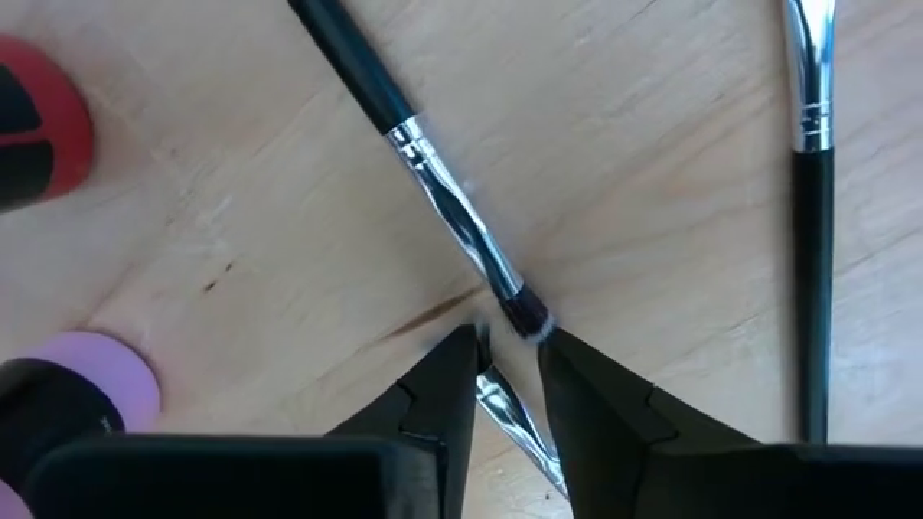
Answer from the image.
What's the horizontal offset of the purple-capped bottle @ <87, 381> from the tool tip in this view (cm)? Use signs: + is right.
-9.6
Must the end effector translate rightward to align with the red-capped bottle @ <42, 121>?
No.
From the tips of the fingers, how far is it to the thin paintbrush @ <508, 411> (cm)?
1.5
